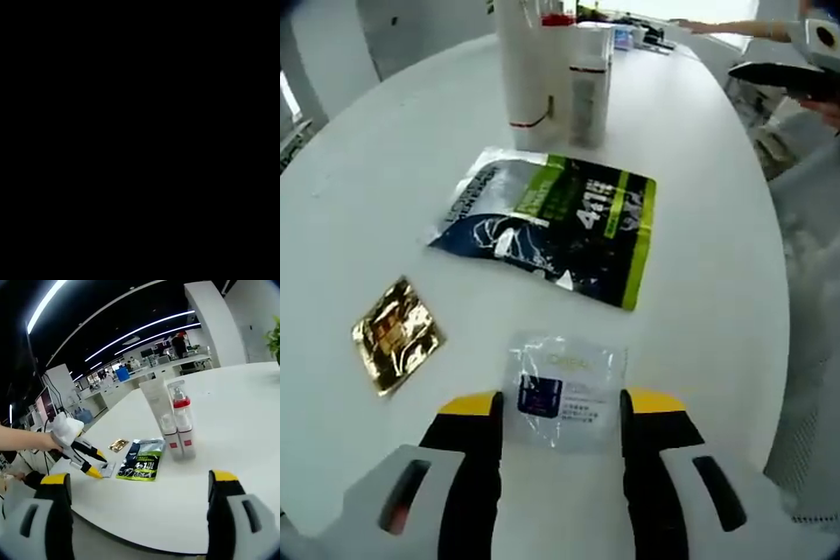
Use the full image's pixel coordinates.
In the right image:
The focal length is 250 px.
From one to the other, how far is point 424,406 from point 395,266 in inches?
4.13

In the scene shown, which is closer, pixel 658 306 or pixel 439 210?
pixel 658 306

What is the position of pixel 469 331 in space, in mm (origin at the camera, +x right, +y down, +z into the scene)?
(-54, 30, 138)

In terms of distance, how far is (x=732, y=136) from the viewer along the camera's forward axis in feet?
0.820

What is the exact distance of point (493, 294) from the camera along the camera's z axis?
14.8cm

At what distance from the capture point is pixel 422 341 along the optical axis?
134 millimetres

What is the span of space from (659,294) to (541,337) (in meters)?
0.079

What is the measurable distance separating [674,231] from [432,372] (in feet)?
0.628

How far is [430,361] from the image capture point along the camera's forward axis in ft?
0.424

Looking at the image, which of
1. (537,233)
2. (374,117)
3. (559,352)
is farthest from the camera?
(374,117)

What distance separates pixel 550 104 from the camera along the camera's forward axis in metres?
0.180

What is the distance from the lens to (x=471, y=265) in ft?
0.513

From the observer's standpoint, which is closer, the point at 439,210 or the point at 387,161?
the point at 439,210

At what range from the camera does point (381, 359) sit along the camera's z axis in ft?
0.418

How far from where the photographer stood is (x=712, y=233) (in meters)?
0.169

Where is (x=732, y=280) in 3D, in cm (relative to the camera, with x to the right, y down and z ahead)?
(12.8, -0.1, 15.2)

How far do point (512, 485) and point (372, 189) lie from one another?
11.73 inches
